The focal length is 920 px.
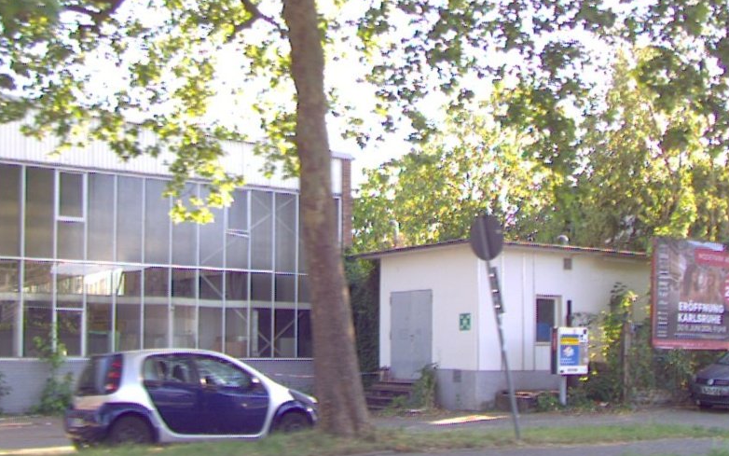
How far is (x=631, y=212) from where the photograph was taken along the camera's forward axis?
1500 inches

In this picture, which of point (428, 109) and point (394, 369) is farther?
point (394, 369)

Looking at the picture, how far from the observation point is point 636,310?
22.3 metres

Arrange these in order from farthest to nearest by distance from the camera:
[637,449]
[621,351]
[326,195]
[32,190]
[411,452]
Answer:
[32,190], [621,351], [326,195], [637,449], [411,452]

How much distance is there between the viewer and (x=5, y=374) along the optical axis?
2300cm

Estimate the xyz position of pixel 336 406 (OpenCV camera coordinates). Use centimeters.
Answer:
(-35, 206, 1092)

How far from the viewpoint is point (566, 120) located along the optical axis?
1363 centimetres

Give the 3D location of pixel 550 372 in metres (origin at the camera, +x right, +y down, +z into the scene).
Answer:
(4.36, 3.30, 21.91)

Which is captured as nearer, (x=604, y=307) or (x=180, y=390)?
(x=180, y=390)

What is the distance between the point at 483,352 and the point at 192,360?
11020mm

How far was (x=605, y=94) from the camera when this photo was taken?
1333cm

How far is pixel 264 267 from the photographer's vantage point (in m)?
33.1

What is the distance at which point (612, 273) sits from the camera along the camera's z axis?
24.0 m

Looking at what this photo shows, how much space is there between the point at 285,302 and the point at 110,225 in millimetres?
8609

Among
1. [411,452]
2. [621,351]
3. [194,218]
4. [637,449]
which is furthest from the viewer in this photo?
[194,218]

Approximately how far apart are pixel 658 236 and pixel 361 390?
44.2ft

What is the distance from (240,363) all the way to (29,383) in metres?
12.4

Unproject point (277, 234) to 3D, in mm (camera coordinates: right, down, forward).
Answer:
(-3108, 248, 32374)

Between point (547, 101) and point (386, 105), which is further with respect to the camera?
point (386, 105)

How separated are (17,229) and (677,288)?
54.8 feet

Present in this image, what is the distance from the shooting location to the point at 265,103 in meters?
17.1

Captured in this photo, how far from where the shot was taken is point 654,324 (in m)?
22.5

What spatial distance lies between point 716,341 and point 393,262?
809 centimetres
